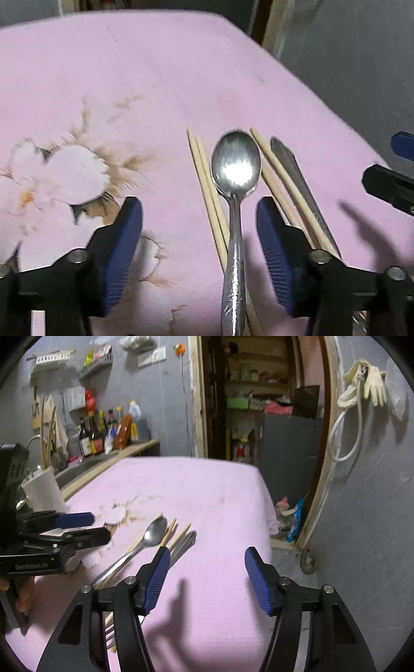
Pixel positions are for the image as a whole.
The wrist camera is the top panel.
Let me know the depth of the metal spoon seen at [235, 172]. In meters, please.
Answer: 0.177
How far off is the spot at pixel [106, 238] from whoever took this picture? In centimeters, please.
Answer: 8.9
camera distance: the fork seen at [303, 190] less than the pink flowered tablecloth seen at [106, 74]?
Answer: Yes.
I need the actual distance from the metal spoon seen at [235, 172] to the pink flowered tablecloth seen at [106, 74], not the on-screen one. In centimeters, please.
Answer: 15.9
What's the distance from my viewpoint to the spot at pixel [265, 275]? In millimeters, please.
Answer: 150
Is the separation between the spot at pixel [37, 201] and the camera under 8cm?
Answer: No.
